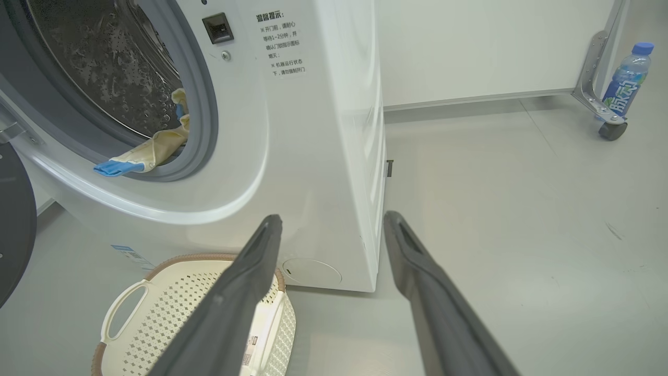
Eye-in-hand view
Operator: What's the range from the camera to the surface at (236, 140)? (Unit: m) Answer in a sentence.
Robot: Relative to the camera, the surface at (236, 140) sits at a depth of 0.306 meters.
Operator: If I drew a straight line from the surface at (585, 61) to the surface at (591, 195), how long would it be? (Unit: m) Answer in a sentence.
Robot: The real-world distance between the surface at (585, 61) and the surface at (591, 195) is approximately 0.389 meters.
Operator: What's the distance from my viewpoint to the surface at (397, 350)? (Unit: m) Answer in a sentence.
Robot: The camera's distance to the surface at (397, 350) comes out to 0.415 meters.
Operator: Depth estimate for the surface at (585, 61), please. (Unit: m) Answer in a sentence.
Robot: By my estimate, the surface at (585, 61) is 0.650 meters from the camera.
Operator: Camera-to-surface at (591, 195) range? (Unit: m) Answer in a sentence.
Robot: In camera coordinates, the surface at (591, 195) has a depth of 0.538 meters.
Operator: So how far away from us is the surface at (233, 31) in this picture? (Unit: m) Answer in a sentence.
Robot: The photo places the surface at (233, 31) at a depth of 0.217 meters.
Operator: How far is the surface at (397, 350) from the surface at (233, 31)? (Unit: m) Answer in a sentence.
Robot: From the surface at (397, 350) to the surface at (233, 31) it is 0.488 meters.
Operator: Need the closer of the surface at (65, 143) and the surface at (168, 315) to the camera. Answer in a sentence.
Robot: Of the surface at (65, 143) and the surface at (168, 315), the shallower in depth is the surface at (65, 143).
